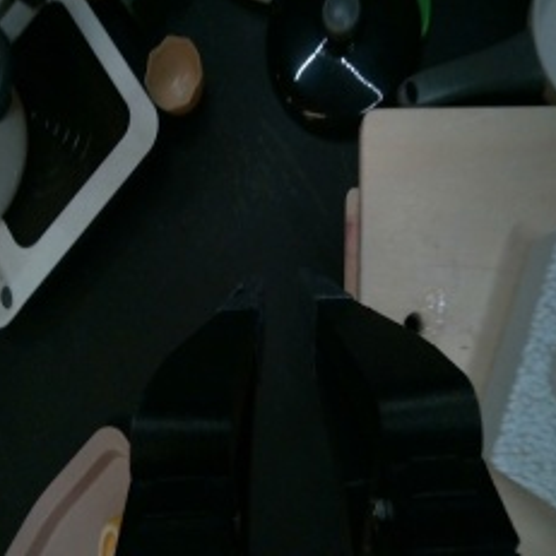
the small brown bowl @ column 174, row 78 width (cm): 5.0
